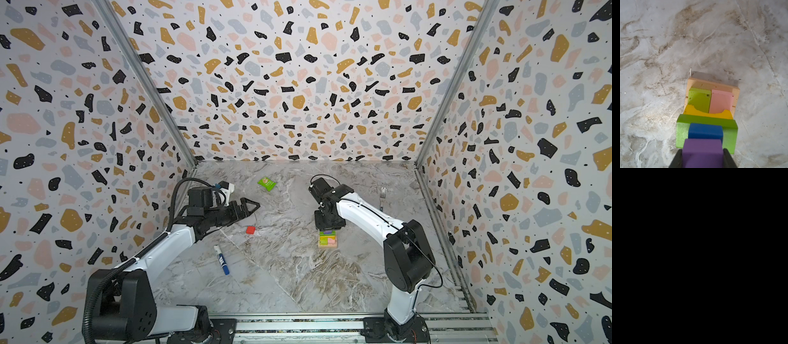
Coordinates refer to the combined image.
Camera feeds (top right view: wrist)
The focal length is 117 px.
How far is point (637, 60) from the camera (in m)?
0.175
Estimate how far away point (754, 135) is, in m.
0.193
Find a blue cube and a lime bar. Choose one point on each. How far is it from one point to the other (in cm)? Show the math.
Blue cube: at (705, 131), depth ≈ 10.1 cm
Lime bar: at (699, 101), depth ≈ 15.3 cm
Gap in the image plane ≈ 2.0 cm
Depth gap = 15.3 - 10.1 = 5.2 cm
Total distance = √(gap in the image plane² + depth gap²) = √(2.0² + 5.2²) = 5.6 cm
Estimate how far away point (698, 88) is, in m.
0.158
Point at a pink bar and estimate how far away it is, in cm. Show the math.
Pixel: (720, 102)
Opposite edges: (710, 101), (732, 104)
Size in the image = √((732 - 710)² + (104 - 101)²) = 22 px
Actual size ≈ 2.8 cm
Depth = focal length × actual size / size in the image = 117 × 2.8 / 22 = 14.9 cm
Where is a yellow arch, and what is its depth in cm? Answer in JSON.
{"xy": [709, 114], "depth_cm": 13.5}
